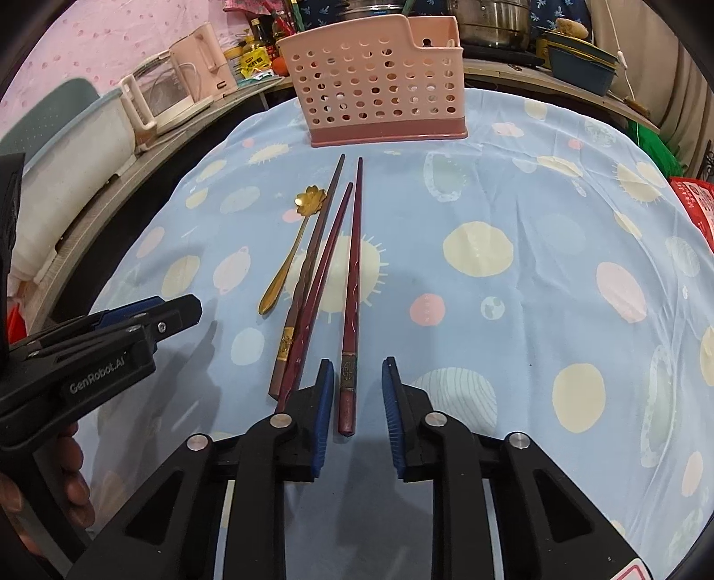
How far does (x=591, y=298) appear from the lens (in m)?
0.122

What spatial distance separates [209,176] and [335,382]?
34.7cm

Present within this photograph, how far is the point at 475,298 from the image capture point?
5.60 inches

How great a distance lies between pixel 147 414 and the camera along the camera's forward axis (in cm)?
13.3

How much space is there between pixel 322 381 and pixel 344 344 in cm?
4.0

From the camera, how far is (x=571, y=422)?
0.093 meters

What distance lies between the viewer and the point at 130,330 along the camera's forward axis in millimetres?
76

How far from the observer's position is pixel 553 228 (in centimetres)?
15.7

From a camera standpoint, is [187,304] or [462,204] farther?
[462,204]

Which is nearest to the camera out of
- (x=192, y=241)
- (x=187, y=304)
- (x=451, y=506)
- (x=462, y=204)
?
(x=451, y=506)

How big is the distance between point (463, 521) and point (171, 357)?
0.193 meters

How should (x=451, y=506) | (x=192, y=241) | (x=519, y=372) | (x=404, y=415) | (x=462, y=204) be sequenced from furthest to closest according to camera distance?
(x=192, y=241)
(x=462, y=204)
(x=519, y=372)
(x=404, y=415)
(x=451, y=506)

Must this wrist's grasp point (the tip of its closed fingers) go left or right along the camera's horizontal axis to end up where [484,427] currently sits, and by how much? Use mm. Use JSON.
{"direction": "right", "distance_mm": 55}

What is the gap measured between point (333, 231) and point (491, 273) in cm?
11.0

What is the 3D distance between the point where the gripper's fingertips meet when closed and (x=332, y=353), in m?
0.021

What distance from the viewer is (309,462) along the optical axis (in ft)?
0.214

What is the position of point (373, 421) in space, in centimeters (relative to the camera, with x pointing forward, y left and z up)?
(11.8, -0.6, -5.5)

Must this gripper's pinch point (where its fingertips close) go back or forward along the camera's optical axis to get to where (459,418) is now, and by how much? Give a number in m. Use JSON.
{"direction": "back", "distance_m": 0.019}

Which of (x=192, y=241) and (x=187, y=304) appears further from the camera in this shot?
(x=192, y=241)

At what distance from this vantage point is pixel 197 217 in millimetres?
257

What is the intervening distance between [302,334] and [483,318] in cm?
9.6

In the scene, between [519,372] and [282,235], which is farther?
[282,235]

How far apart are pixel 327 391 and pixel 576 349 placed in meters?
0.127

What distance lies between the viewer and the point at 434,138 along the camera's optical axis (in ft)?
0.836

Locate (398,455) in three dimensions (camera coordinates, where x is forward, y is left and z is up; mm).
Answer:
(70, -11, -45)

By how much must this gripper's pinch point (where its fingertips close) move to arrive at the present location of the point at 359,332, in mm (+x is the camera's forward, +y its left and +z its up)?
(16, 1, 20)

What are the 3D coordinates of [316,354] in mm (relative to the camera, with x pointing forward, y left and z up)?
(142, 22, -28)
